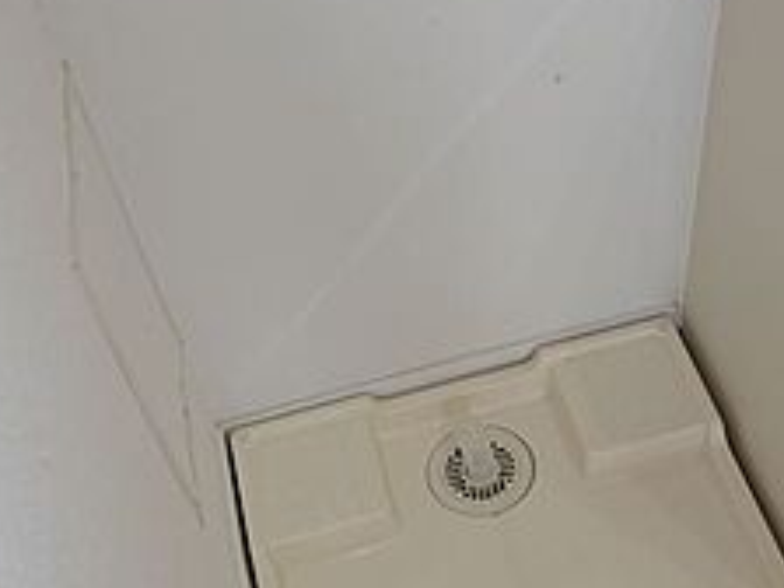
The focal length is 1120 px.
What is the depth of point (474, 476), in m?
1.504
